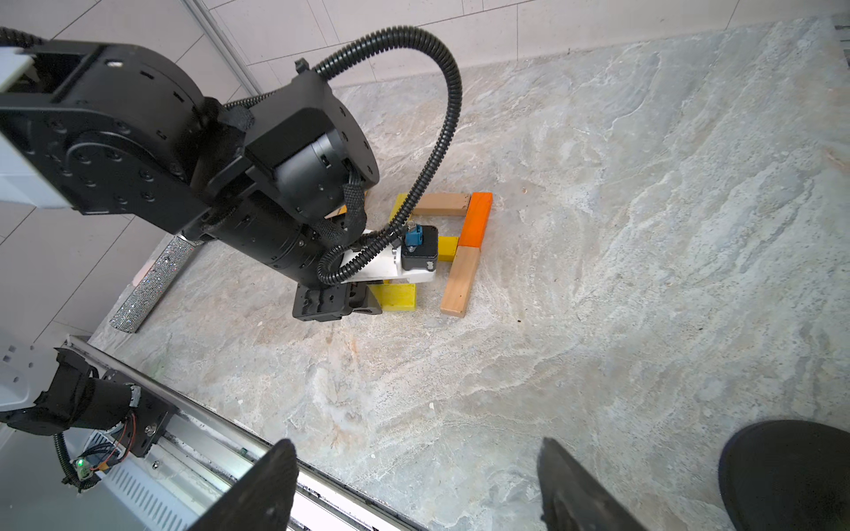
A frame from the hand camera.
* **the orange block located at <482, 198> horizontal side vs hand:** right
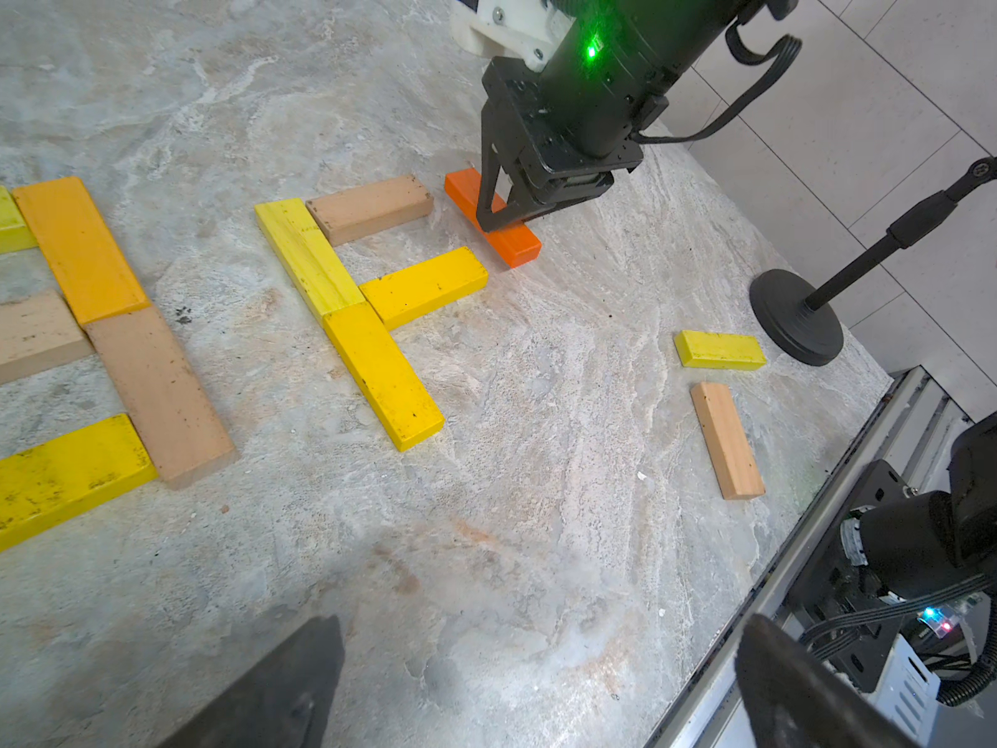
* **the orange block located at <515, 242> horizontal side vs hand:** left
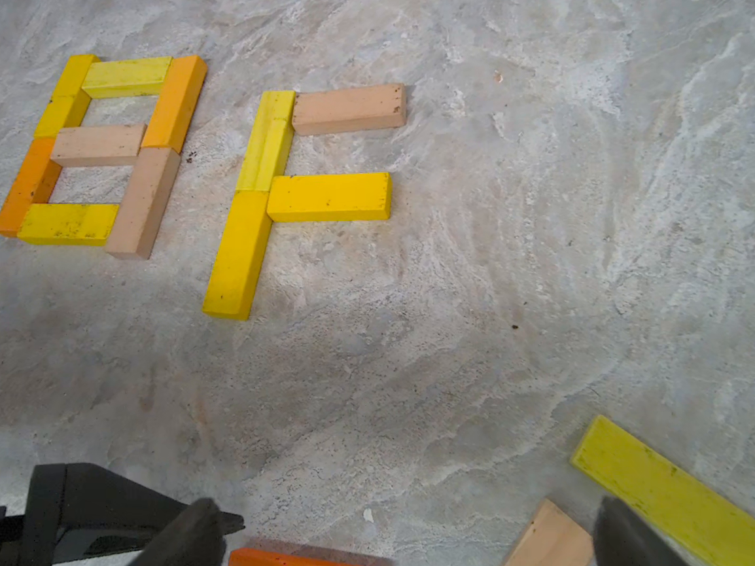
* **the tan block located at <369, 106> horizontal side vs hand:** left
